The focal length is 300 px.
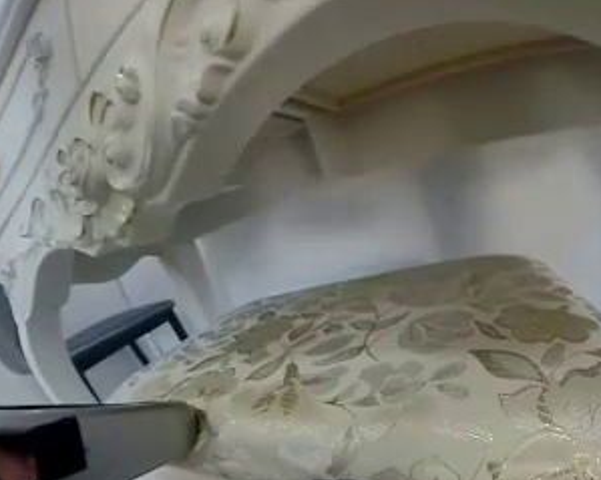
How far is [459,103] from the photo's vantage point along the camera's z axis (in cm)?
41.9

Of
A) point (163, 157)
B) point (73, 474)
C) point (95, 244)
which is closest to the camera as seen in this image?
point (73, 474)

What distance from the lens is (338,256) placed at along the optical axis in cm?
58.0

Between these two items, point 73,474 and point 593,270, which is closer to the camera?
point 73,474

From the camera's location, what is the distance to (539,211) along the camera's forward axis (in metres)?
0.390

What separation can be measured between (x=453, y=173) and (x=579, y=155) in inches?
7.56

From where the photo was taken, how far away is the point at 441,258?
48.2 centimetres

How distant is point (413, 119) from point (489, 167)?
137mm

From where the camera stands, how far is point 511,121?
38.8cm

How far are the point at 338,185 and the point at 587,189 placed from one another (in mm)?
399

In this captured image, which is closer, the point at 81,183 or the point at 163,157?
the point at 163,157

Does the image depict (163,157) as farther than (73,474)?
Yes

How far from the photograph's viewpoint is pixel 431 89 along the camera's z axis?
0.433 m

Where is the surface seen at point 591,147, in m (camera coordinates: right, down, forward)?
(0.403, -0.163, 0.335)

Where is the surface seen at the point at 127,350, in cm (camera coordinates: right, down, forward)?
(-61.0, 35.0, 94.8)

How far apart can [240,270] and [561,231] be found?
641mm

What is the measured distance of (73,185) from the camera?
154mm

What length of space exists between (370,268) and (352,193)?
13.7 cm

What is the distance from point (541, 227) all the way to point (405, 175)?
23.0 centimetres

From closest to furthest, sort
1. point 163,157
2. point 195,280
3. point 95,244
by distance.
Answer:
point 163,157, point 95,244, point 195,280

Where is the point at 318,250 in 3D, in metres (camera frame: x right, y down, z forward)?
(0.035, 0.019, 0.599)

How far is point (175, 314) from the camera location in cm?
82.5

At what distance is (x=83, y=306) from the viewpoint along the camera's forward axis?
0.984 meters
